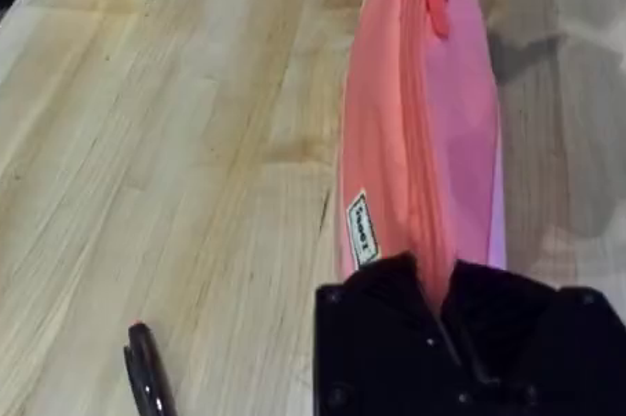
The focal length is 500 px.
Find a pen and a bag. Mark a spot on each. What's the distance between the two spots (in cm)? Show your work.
Pen: at (152, 394), depth ≈ 24.8 cm
Bag: at (422, 152), depth ≈ 20.2 cm
Difference across the image ≈ 16.7 cm
Depth difference = 24.8 - 20.2 = 4.6 cm
Straight-line distance = sqrt(difference across the image^2 + depth difference^2) = sqrt(16.7^2 + 4.6^2) = 17.3 cm
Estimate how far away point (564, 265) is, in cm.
26.0
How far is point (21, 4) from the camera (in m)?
0.450
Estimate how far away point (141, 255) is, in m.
0.298
